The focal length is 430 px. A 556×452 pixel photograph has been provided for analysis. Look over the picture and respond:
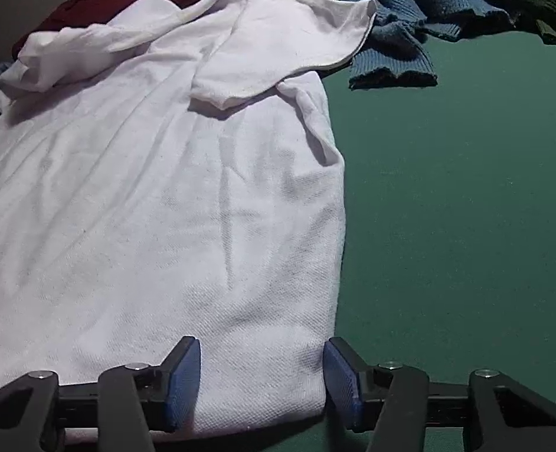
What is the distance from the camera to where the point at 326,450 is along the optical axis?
0.485ft

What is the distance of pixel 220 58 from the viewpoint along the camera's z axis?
36.8cm

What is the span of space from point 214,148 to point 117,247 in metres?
0.095

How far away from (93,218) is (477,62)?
12.31 inches

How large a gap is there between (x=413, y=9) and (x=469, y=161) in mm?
183

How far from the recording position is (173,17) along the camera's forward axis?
17.36 inches

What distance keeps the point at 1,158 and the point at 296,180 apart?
313 mm

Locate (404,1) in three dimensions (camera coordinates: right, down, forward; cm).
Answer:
(11.4, -19.9, 34.2)

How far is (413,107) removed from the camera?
284 millimetres

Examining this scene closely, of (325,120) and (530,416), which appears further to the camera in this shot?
(325,120)

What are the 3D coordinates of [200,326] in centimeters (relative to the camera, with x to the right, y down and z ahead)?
(-3.4, 4.4, 18.8)

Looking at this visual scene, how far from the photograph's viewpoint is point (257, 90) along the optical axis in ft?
1.058

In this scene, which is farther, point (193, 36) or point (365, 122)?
point (193, 36)

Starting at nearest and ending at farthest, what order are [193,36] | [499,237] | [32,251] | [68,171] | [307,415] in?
[307,415] < [499,237] < [32,251] < [68,171] < [193,36]

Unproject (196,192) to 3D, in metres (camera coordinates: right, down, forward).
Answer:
(-0.049, -0.020, 0.261)

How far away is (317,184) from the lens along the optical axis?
0.242m

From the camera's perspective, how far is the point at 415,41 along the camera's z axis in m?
0.307

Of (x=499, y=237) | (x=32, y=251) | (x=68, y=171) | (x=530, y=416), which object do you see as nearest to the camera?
(x=530, y=416)

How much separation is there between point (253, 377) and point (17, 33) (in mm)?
939

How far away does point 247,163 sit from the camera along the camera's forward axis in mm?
272

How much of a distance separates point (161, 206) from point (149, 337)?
9.7cm

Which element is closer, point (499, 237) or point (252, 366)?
point (252, 366)

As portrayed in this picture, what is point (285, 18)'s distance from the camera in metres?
0.390
